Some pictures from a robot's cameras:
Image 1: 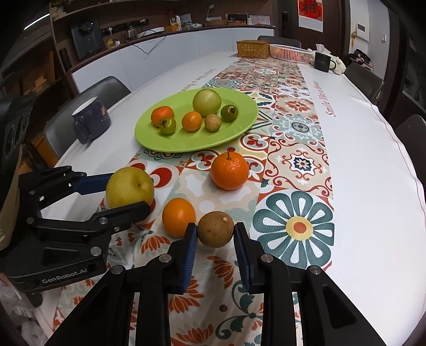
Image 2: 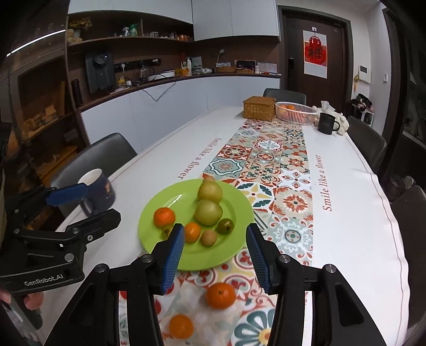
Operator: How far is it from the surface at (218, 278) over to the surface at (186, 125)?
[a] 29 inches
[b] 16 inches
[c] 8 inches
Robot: a
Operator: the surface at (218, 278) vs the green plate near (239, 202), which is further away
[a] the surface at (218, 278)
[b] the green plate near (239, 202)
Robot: b
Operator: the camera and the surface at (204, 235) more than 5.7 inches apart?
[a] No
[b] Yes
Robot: b
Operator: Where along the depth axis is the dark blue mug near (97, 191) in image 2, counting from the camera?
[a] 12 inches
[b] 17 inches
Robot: a
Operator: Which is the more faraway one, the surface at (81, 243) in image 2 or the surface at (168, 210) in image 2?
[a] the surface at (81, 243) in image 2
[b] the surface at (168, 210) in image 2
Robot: b
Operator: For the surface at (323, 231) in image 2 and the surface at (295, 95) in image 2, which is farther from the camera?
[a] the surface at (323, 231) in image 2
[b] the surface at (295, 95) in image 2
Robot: b
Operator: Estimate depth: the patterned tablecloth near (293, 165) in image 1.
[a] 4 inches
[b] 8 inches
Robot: b
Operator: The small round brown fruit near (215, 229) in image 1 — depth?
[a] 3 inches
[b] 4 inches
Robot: b
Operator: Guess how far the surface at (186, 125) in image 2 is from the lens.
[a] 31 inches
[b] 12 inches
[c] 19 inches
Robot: a
